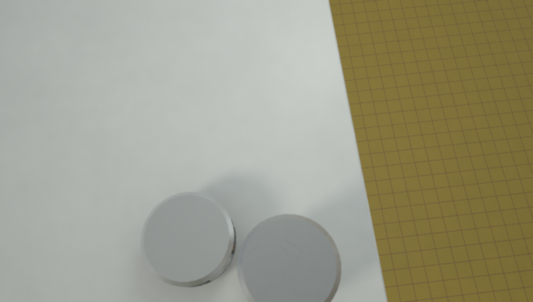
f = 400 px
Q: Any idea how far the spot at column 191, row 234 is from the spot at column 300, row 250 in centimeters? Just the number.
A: 12.0
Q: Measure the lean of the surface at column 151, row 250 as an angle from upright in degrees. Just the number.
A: 90
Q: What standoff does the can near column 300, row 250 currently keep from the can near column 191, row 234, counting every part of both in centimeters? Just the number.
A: 1.4
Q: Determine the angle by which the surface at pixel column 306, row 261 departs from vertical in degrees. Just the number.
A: 90
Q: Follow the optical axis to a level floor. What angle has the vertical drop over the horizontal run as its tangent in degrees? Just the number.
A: 71
